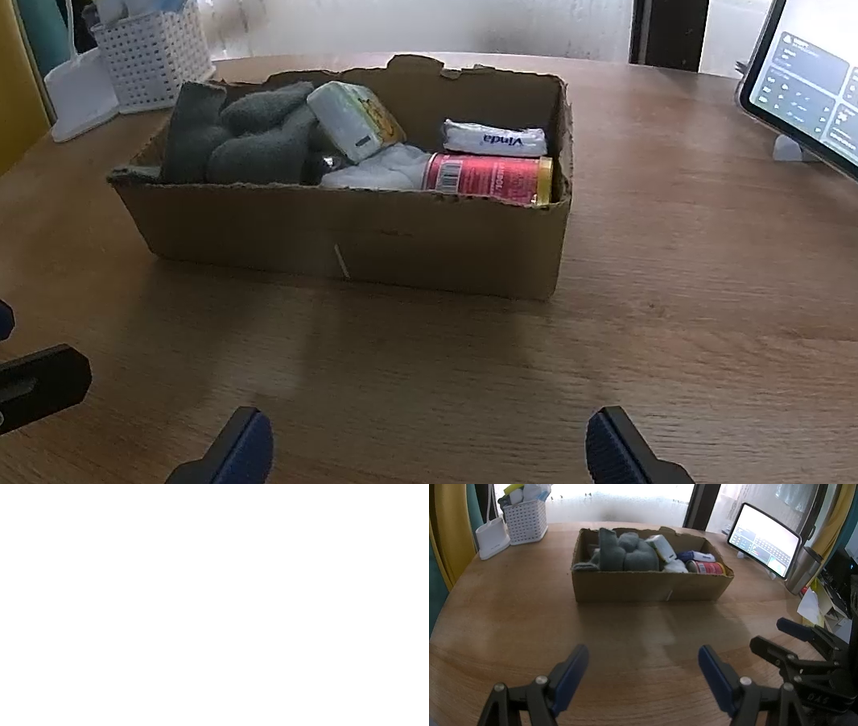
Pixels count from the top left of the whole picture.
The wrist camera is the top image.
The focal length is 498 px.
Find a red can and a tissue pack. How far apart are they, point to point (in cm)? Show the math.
Red can: pixel (487, 177), depth: about 22.7 cm
Tissue pack: pixel (495, 138), depth: about 24.2 cm
Difference across the image: about 2.4 cm
Depth difference = 24.2 - 22.7 = 1.5 cm
Straight-line distance = sqrt(difference across the image^2 + depth difference^2) = sqrt(2.4^2 + 1.5^2) = 2.8 cm
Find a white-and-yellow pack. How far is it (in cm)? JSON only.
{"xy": [357, 121], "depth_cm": 24.9}
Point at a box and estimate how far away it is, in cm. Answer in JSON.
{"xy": [357, 242], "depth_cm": 23.9}
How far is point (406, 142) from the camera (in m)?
0.323
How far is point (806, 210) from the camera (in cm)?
27.8
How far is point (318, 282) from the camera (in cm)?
26.7
